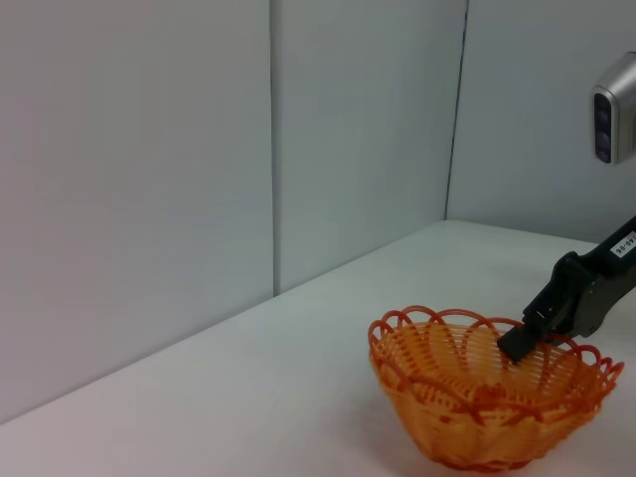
how far is the spot at <347, 289> from the spot at <121, 242> in real life
Answer in centimetres.
25.9 cm
Depth reading at the spot at <79, 194> (centimetres)?
41.1 cm
Camera distance of the spot at <121, 242> (centimetres)?
44.6 cm
is the spot at <545, 319> behind the spot at <164, 20> depth-wise
Answer yes or no.
no
What's the camera depth reading for the spot at <482, 159> (centimetres)?
87.1 cm
depth of the spot at <347, 289>
Answer in centimetres.
62.9 cm
How far from the camera would you say the spot at <477, 246> is (centimetres)?
79.0 cm
